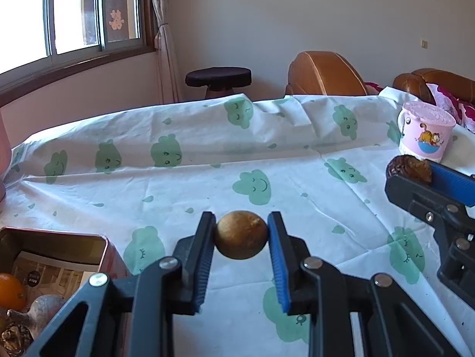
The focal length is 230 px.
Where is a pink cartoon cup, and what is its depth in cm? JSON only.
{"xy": [425, 136], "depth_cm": 27.4}
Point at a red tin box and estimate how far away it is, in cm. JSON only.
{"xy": [104, 244], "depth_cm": 14.6}
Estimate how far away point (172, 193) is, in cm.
26.0
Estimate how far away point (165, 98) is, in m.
2.217
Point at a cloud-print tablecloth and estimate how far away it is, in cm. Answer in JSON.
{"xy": [209, 173], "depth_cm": 29.6}
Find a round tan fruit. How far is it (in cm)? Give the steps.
Location: (241, 235)
Edge pixels: (241, 210), (241, 260)
Size in pixels = 260 − 210 = 50 px
Real size ≈ 2.4 cm
Distance = focal length × real size / size in pixels = 230 × 2.4 / 50 = 11.0 cm
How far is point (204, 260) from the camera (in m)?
0.087
